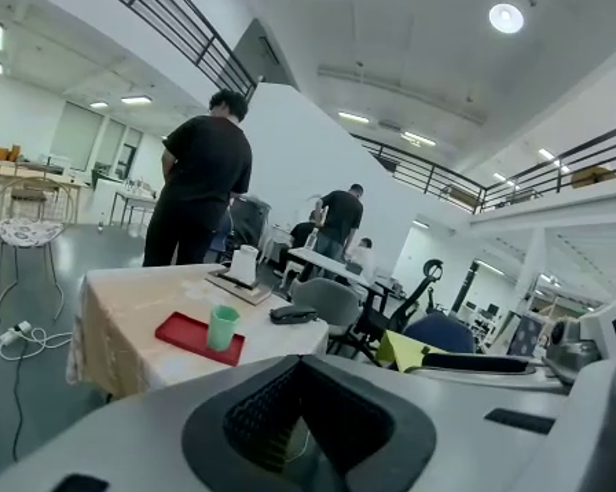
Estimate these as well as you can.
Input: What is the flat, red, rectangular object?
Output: A tray
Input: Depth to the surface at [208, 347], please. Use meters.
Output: 0.40 m
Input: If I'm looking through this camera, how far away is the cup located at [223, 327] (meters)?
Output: 0.40 m
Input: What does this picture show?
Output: A wide, tilted view of a bright white workspace with several people around tables and a cloth-covered table in the foreground.
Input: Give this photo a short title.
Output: Busy Workshop Seen from a Robot
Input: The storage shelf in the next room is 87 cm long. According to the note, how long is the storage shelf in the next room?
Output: The storage shelf is 87 cm long.
